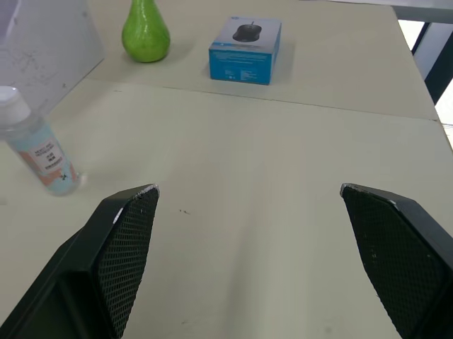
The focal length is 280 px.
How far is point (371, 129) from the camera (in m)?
0.316
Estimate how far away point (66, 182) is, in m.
0.252
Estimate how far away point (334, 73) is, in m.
0.396
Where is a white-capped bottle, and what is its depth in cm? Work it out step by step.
Position in the image: (27, 133)
Edge pixels: (18, 154), (49, 127)
Size in pixels = sqrt((49 - 18)**2 + (154 - 127)**2) = 41 px
Actual size ~ 3.2 cm
Depth = focal length * actual size / size in pixels = 280 * 3.2 / 41 = 21.9 cm
